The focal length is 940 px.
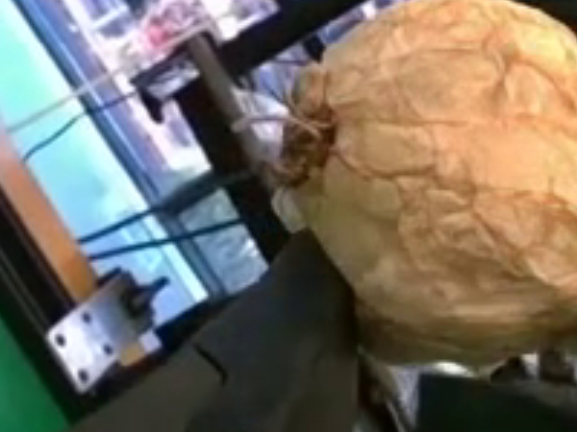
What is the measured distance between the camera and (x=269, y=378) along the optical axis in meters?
0.070

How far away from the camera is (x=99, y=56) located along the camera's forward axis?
3249 mm

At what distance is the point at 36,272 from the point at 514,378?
58.4cm

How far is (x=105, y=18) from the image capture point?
325.2 cm

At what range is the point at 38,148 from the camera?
276.0 centimetres

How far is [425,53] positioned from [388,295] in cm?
2.5

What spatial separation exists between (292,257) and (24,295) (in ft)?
2.028

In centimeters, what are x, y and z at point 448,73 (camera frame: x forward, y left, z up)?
(9.3, -1.6, 1.5)

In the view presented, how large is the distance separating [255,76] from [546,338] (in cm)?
100.6

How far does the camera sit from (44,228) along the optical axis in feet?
2.487

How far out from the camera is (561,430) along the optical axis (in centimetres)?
17.2

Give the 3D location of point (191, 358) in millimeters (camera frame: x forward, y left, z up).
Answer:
(73, 7, -11)

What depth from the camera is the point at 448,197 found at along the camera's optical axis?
0.294 feet

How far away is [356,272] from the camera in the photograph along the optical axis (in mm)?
93

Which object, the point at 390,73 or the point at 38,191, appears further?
the point at 38,191

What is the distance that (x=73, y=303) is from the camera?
740mm

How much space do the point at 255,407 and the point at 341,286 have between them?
0.029 metres

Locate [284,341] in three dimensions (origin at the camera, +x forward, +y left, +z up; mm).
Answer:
(76, 0, -10)
